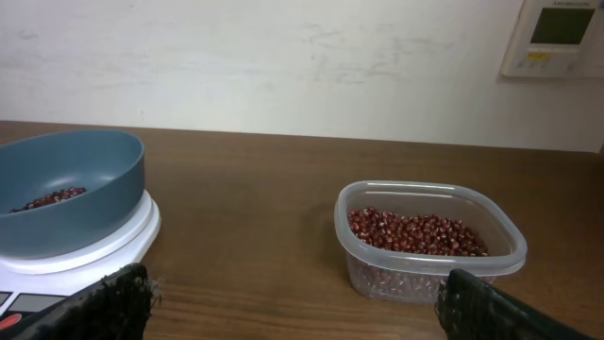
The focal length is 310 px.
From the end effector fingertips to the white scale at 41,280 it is 11.7 inches.
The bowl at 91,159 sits 14.7 inches from the gripper's fingertips.
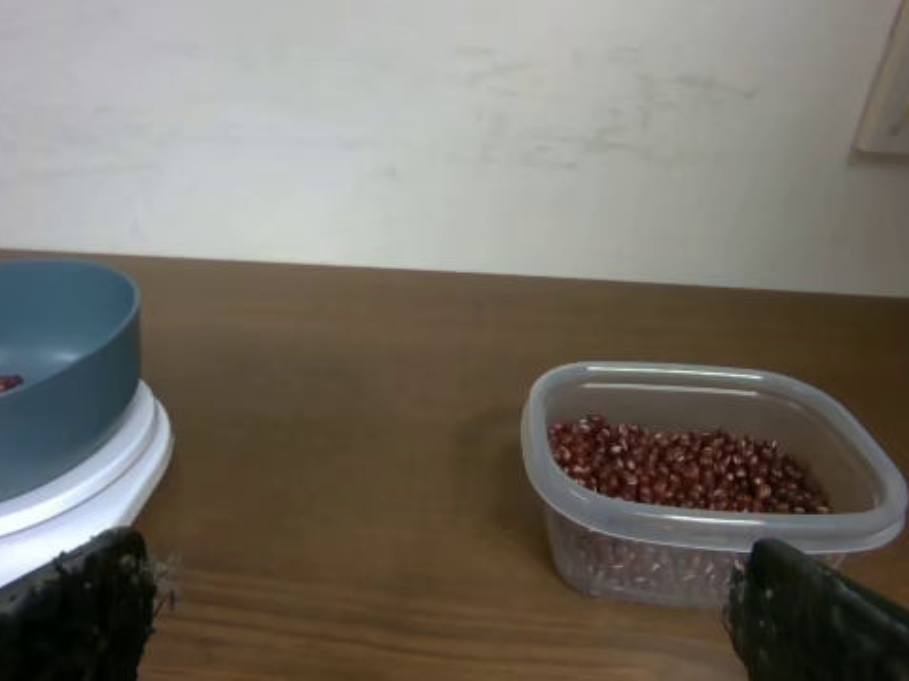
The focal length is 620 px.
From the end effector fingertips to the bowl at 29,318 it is 14.8 inches.
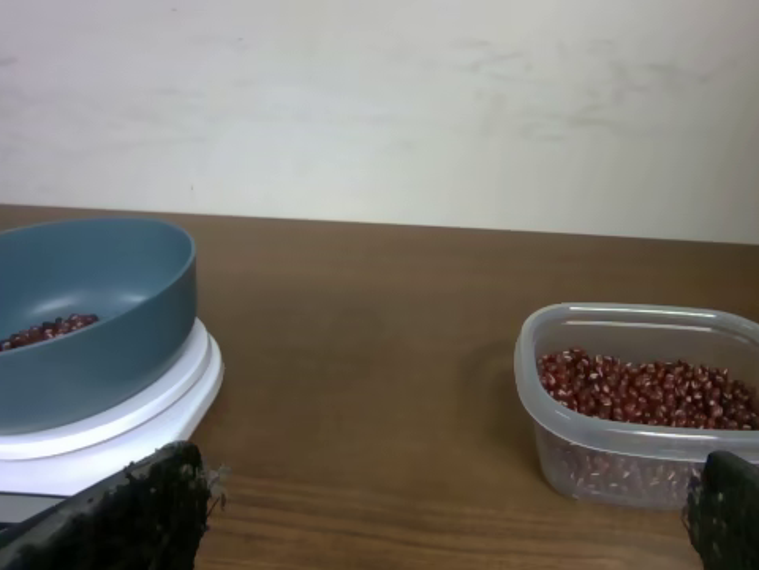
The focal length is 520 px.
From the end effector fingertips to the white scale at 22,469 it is 11.7 inches.
